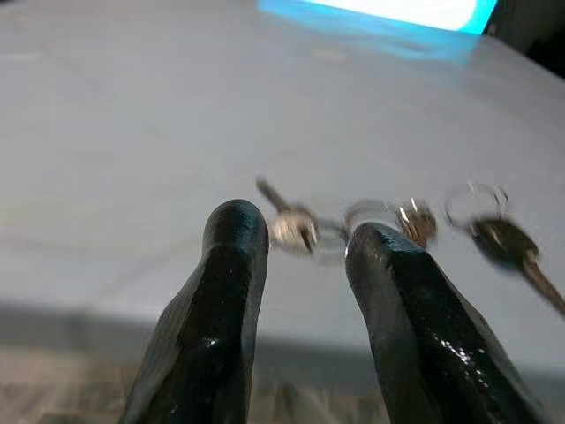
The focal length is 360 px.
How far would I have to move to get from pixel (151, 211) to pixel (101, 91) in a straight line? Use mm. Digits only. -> 164
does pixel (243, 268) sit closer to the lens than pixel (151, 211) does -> yes
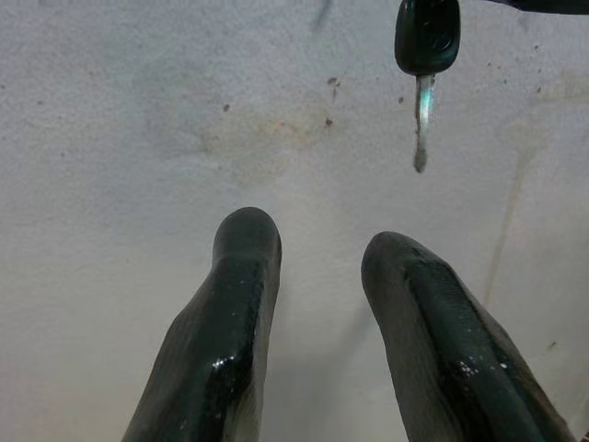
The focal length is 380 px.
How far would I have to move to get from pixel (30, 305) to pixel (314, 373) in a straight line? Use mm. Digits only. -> 247
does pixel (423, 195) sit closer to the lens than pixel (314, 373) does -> yes
